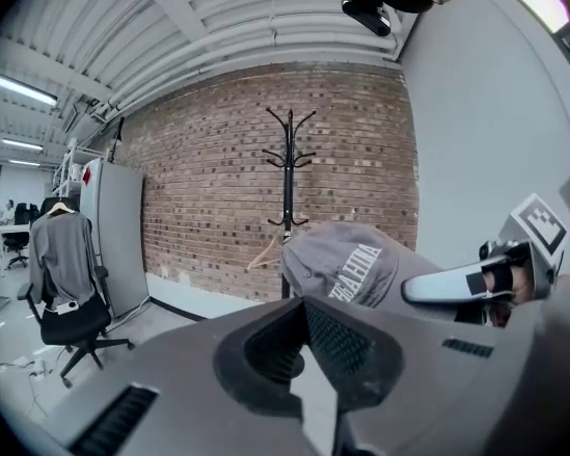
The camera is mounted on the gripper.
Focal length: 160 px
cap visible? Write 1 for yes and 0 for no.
1
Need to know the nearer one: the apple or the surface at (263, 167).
I can't find the apple in this picture.
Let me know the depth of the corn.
I'd need a view that shows the corn, and this one doesn't.
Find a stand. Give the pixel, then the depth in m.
(288, 193), 0.90m
